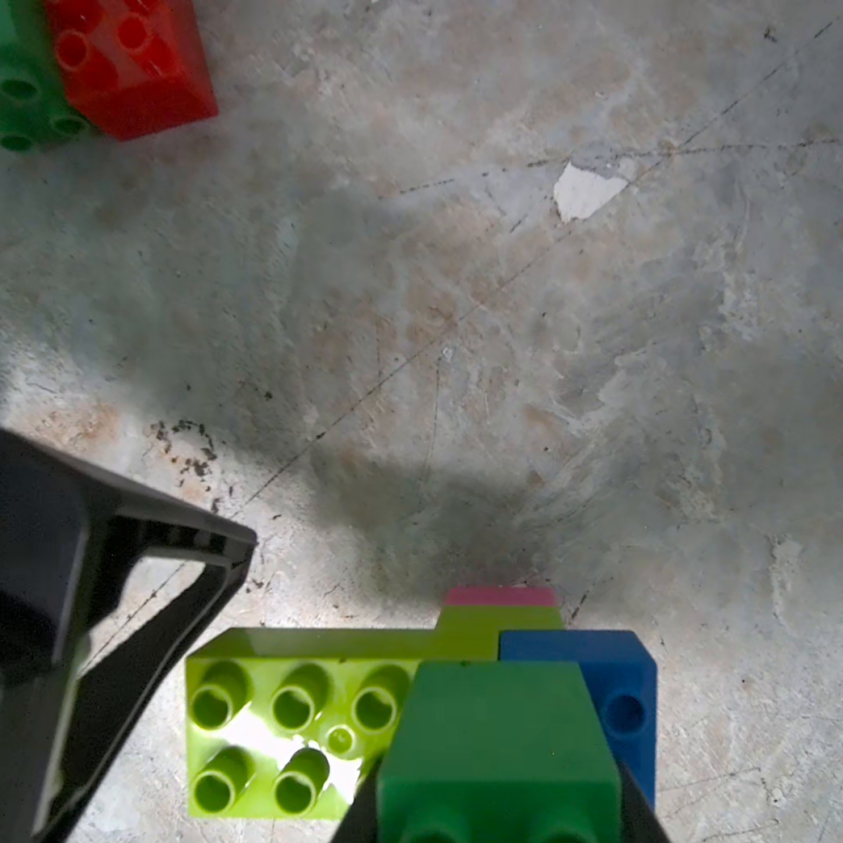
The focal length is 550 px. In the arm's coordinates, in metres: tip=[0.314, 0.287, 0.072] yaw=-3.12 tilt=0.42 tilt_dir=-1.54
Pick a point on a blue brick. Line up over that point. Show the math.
Blue brick: at (614, 660)
Where the gripper would land: (490, 789)
Error right in the picture ≈ 0.025 m
Error up in the picture ≈ 0.015 m
Picture right, in the arm's axes = (cos(yaw), sin(yaw)) = (cos(-3.12), sin(-3.12)) = (-1.000, -0.022)
Picture up, in the arm's axes = (-sin(yaw), cos(yaw)) = (0.022, -1.000)
Move = error right × picture right + error up × picture up = 0.025 × (-1.000, -0.022) + 0.015 × (0.022, -1.000) = (-0.025, -0.016) m
New position = tip + move = (0.314, 0.287) + (-0.025, -0.016) = (0.289, 0.271) m
Length of the move = √((-0.025)² + (-0.016)²) = 0.030 m
Lined up to begin with (within 0.02 m)? 0.030 ≥ 0.02, so no
